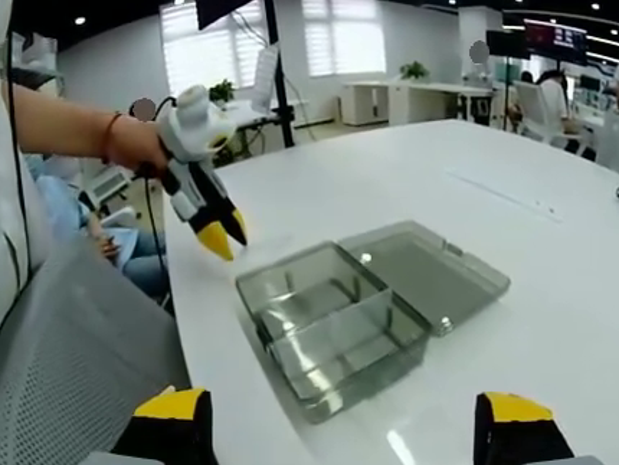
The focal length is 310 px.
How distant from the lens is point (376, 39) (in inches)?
188.74

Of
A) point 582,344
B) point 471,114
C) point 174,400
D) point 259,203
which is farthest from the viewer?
point 471,114

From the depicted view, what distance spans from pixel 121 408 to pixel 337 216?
399 mm

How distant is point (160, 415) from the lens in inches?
4.35

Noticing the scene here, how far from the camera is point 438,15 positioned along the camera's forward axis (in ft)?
15.885

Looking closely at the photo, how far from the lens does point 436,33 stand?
5015mm

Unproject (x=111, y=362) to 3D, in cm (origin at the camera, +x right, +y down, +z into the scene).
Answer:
(-17.7, 10.6, 20.8)

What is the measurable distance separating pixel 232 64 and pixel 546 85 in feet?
14.546

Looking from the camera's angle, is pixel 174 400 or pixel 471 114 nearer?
pixel 174 400

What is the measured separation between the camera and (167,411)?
114 millimetres

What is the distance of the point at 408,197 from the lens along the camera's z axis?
0.513 meters

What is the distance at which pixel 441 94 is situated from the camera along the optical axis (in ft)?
12.085

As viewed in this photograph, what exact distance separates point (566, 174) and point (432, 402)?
0.735 metres

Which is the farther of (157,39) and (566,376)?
(157,39)

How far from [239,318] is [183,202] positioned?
140 mm

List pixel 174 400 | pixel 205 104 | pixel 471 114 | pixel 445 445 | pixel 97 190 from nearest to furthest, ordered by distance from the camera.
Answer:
pixel 174 400 → pixel 445 445 → pixel 205 104 → pixel 97 190 → pixel 471 114

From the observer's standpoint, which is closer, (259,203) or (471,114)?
(259,203)

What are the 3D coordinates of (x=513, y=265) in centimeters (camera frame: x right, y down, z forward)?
(25.2, 3.7, 31.7)

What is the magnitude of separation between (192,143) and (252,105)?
0.909 metres

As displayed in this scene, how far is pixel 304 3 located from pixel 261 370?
5.699 m

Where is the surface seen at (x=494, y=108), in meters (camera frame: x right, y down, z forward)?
(2.520, -1.823, 3.467)

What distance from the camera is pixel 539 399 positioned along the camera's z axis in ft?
0.547

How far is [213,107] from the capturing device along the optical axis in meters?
0.321
